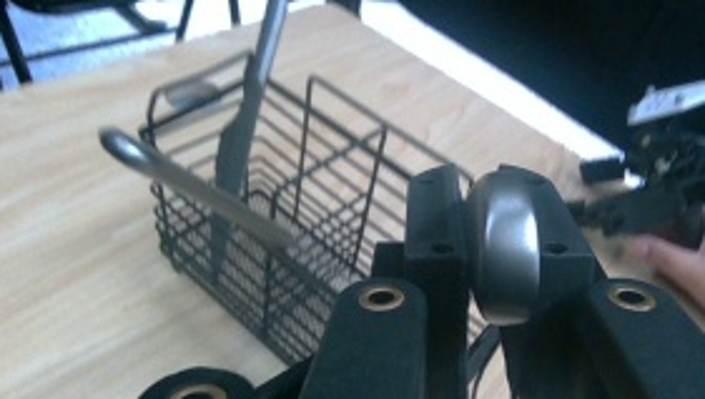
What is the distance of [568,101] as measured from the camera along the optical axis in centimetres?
133.5

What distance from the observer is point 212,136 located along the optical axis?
0.481 m

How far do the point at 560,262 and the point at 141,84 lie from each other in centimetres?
51.1

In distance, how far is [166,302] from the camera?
0.366 m

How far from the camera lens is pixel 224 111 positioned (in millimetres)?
510

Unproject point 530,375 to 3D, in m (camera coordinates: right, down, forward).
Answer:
(0.028, 0.027, 0.082)

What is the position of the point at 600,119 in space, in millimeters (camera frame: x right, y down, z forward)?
(616, -200, 1283)

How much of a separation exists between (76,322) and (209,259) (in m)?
0.084

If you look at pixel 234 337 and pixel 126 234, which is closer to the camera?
pixel 234 337

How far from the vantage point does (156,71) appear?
1.767 feet

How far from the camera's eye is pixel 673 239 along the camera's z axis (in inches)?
15.97

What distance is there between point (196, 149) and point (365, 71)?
20.8cm

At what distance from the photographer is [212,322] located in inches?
14.11

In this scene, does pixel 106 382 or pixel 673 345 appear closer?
pixel 673 345

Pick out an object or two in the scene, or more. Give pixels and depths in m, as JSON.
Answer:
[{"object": "spoon", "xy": [503, 247], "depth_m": 0.077}]

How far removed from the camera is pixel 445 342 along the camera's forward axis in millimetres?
84

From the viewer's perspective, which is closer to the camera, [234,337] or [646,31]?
[234,337]

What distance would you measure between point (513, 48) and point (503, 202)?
143.2cm
